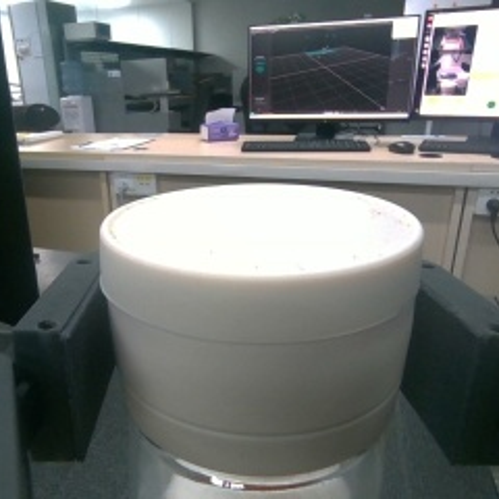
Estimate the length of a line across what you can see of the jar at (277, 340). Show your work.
Actual size ≈ 4.9 cm
Edge pixels: (115, 340), (408, 340)
Apparent size = 408 - 115 = 293 px
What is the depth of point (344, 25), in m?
1.600
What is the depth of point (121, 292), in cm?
7.1
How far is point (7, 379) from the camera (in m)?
0.065
